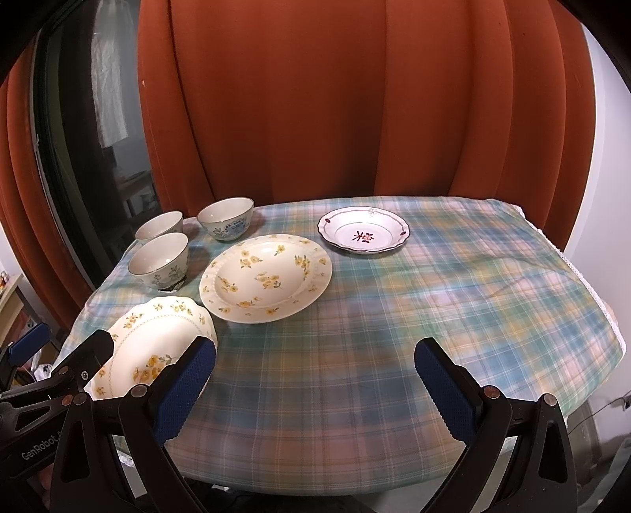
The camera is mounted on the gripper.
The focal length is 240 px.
Say the depth of point (120, 338). (in cm) Number only. -> 27.4
From where the camera stands, is point (430, 378) or point (312, 390) closer? -> point (430, 378)
Estimate depth: point (368, 95). (in cm) Number only. -> 44.1
Which one's nearer, point (434, 439) or point (164, 131)? -> point (434, 439)
Depth of point (179, 215) from the viewer? (in cm) Number only. -> 49.0
how far between point (120, 338) and point (430, 378)
(in cm) Number only. -> 39.6
